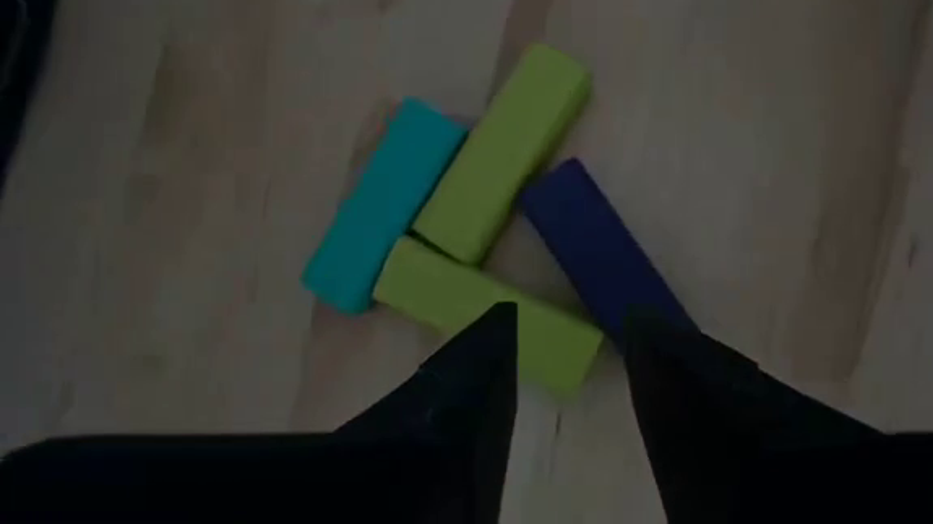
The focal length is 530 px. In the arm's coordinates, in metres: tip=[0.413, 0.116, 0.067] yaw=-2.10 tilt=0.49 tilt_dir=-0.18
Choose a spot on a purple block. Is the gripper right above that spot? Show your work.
Purple block: pixel (604, 262)
Where the gripper would land: (590, 311)
Error right in the picture: about 0.005 m
Error up in the picture: about 0.016 m
Picture right, in the arm's axes = (cos(yaw), sin(yaw)) = (cos(-2.10), sin(-2.10)) = (-0.505, -0.863)
Picture up, in the arm's axes = (-sin(yaw), cos(yaw)) = (0.863, -0.505)
Move = error right * picture right + error up * picture up = 0.005 * (-0.505, -0.863) + 0.016 * (0.863, -0.505) = (0.011, -0.012) m
Target = tip + move = (0.413, 0.116) + (0.011, -0.012) = (0.424, 0.104) m
Length of the move = sqrt(0.011^2 + (-0.012)^2) = 0.016 m
Lined up (within 0.02 m)? 0.016 < 0.02, so yes
